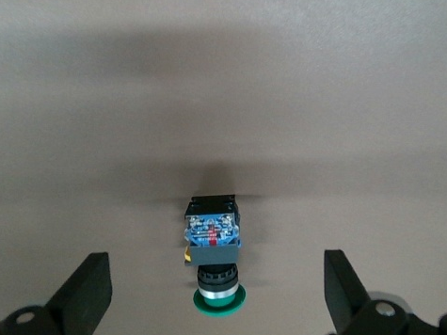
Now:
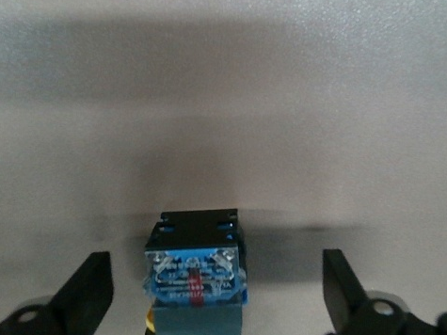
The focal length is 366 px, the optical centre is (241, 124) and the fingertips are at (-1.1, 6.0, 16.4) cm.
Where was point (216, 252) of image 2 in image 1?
[223, 216]
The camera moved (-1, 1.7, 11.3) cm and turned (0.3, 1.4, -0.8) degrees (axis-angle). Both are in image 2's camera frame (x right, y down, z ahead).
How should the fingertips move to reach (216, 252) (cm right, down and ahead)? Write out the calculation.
In image 1: (223, 216)
Lens distortion: small
With the camera's turn undone = (223, 216) rotated by (-0.3, -1.4, 0.8) degrees = (213, 218)
Disparity in y = 218 - 252 = -34 px
Pixels from centre = 218 - 124 = 94 px
Depth = (focal length × move down - pixels from centre × move ahead) / disparity = (366 × 1.7 - 94 × 11.3) / (-34) = (622.2 - 1062.2) / (-34) = -440 / (-34) = 12.9 cm
Right of the camera = (x - centre x) × depth / focal length = (216 - 241) × 12.9 / 366 = -0.9 cm
Down from the camera = (y - centre y) × depth / focal length = (252 - 124) × 12.9 / 366 = 4.5 cm
From the fingertips = (right, down, depth) - fingertips = (-0.9, 4.5, 12.9) - (-1.1, 6.0, 16.4) = (0.2, -1.5, -3.5) cm
Would closing now pinch that exact spot? no
